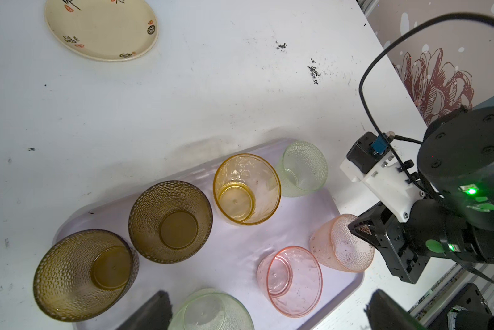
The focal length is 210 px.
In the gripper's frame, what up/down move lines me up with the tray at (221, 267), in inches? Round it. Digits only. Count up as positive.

-6

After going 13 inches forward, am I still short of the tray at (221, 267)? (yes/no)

No.

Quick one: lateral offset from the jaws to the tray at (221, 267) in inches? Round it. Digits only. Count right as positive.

-3

